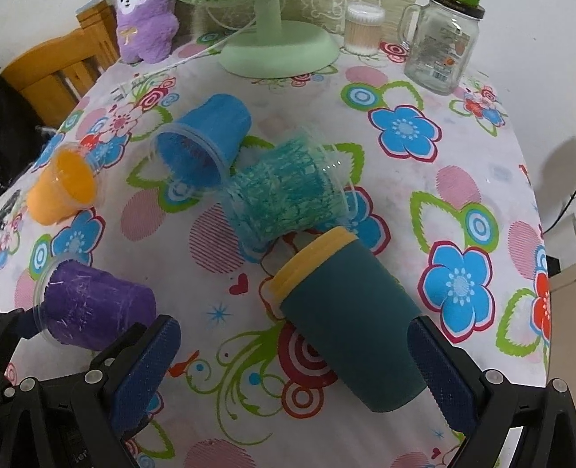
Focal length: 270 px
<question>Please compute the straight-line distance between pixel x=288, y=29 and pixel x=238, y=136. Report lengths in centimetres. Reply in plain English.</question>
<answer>The distance is about 25.5 centimetres.</answer>
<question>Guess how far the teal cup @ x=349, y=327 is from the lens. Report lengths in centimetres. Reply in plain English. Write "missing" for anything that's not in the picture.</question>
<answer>Around 13.7 centimetres.</answer>
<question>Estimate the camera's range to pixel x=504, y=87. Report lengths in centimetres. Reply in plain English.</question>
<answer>Its depth is about 34.3 centimetres.</answer>
